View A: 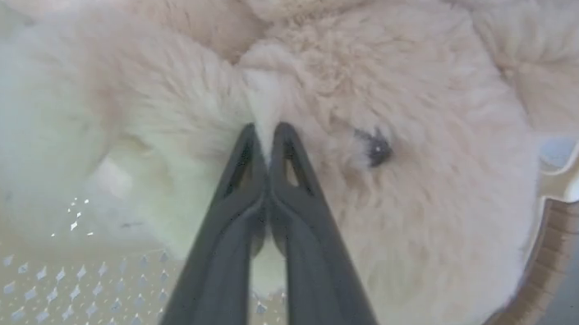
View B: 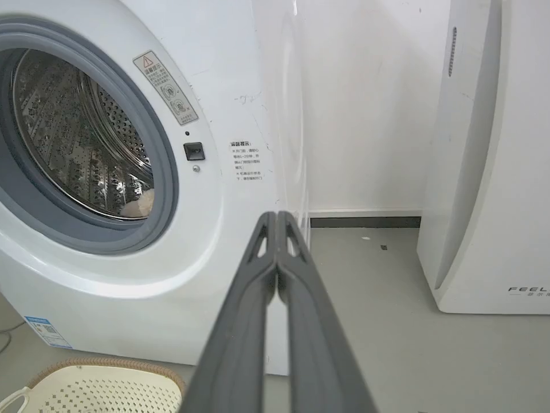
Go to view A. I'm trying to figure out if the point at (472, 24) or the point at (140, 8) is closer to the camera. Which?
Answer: The point at (472, 24) sits closer.
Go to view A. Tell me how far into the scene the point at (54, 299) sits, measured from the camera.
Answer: 221 mm or so.
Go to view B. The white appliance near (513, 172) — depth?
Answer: Roughly 428 mm from the viewpoint.
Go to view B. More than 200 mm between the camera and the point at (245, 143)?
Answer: yes
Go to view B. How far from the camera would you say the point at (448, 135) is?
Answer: Estimated at 528 mm.
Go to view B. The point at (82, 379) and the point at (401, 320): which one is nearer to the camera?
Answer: It's the point at (82, 379).
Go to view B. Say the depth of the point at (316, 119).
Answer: About 778 mm from the camera.
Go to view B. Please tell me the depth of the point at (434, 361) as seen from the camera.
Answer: 563 mm.
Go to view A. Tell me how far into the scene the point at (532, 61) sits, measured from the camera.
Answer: The point at (532, 61) sits about 110 mm away.
